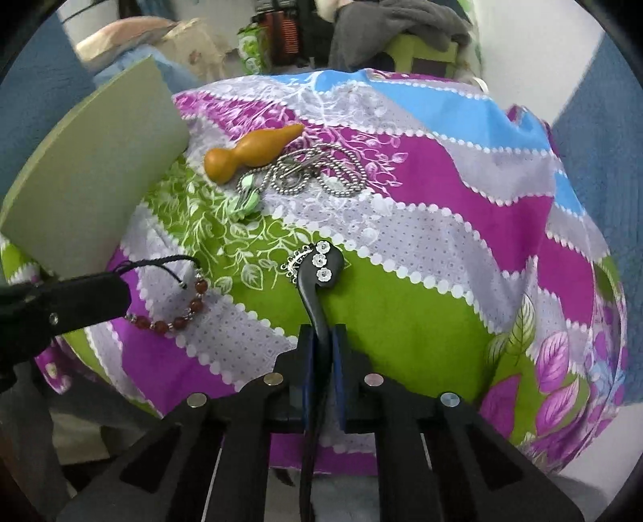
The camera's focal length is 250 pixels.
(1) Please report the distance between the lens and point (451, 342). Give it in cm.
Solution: The distance between the lens and point (451, 342) is 11.3 centimeters.
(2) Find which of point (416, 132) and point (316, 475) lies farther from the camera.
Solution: Between point (416, 132) and point (316, 475), the one lying at greater depth is point (416, 132).
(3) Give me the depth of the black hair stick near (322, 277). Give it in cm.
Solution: The range from the camera to the black hair stick near (322, 277) is 12.7 centimeters.
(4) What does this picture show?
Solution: A black gripper reaches over a colourful patterned cloth holding a dark stick with shiny round decorations, with a beaded bracelet, a silver beaded chain and an orange-brown gourd-shaped object nearby.
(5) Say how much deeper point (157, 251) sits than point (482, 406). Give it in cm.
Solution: With point (482, 406) set to zero depth, point (157, 251) sits at 4.4 centimeters.
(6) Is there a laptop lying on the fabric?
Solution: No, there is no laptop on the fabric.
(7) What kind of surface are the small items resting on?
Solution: They are resting on a multicoloured cloth with floral patterns and wavy bands.
